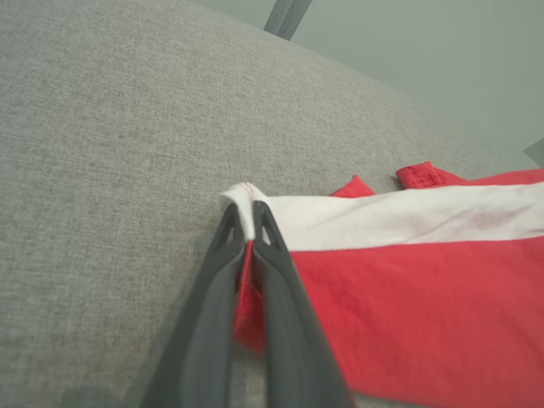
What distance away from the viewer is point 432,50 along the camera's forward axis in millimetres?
668

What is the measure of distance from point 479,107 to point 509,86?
0.083 m

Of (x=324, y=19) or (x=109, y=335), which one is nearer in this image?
(x=109, y=335)

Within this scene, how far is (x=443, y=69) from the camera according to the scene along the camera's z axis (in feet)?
2.362

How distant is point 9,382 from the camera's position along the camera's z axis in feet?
0.211

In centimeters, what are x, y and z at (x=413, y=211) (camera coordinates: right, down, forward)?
(7.7, 0.4, 16.1)

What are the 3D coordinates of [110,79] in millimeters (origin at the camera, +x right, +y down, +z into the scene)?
(-83, -65, 132)

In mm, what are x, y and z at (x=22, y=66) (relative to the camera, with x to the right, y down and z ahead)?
(-116, -64, 111)

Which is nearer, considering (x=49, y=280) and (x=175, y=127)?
(x=49, y=280)

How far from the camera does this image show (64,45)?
12.9 cm

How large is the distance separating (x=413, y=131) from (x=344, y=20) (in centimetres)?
43.9

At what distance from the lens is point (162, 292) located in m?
0.095

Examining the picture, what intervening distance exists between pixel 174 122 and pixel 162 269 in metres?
0.077

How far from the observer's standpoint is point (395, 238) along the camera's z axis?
0.511 feet

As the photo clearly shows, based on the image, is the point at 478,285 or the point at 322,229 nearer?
the point at 322,229

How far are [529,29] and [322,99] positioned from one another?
2.539 feet

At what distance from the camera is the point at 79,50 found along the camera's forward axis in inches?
5.22

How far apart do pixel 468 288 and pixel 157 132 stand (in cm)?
17.7

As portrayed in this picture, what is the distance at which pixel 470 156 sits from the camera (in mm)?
319

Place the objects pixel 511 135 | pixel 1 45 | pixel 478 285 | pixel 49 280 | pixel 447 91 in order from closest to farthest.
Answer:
pixel 49 280, pixel 1 45, pixel 478 285, pixel 447 91, pixel 511 135

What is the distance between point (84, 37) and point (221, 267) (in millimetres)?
159

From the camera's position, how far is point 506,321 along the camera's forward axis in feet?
0.487

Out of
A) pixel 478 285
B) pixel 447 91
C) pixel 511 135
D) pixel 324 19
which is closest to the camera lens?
pixel 478 285
